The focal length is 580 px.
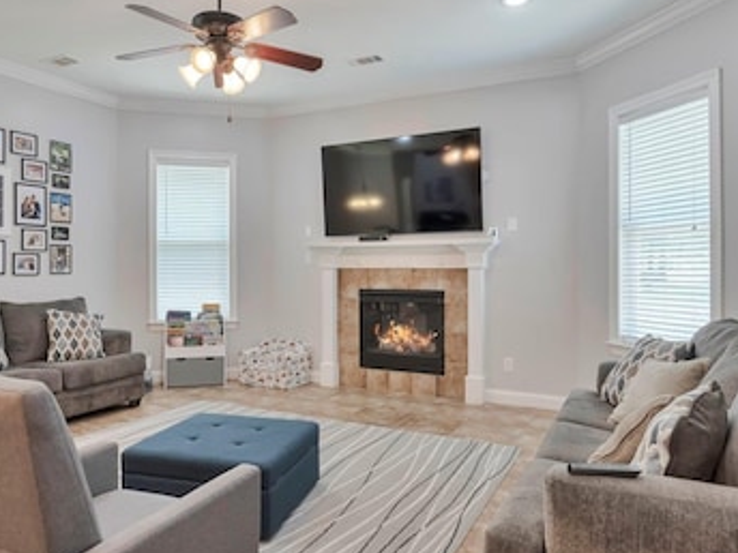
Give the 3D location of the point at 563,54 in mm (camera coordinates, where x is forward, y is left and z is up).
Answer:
(4842, -1539, 1785)

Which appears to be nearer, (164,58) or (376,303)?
(164,58)

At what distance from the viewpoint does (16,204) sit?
4739mm

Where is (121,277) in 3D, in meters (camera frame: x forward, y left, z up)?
(5.74, 2.53, -0.01)

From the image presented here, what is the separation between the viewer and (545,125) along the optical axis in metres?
5.03

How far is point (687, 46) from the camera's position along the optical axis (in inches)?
156

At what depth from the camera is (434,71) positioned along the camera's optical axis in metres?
5.16

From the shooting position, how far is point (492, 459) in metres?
3.68

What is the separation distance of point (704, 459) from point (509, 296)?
3488 mm

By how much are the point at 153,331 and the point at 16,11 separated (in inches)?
123

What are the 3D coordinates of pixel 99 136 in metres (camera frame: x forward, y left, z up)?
(5.54, 2.64, 1.37)

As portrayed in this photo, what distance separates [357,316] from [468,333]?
1.14 metres

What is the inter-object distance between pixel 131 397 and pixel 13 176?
2.11 meters

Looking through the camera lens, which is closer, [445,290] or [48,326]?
[48,326]

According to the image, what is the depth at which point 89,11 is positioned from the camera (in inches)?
148

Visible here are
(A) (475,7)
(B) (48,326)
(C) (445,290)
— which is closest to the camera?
(A) (475,7)

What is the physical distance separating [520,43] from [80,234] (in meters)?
4.18

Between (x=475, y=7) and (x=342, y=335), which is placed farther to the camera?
(x=342, y=335)

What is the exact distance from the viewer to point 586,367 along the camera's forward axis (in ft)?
15.8

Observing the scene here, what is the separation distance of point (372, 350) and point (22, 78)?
3944 mm

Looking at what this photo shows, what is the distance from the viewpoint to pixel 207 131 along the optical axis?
19.6 ft

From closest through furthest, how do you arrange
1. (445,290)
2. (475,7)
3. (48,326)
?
(475,7)
(48,326)
(445,290)

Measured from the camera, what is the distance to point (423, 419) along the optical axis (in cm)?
464
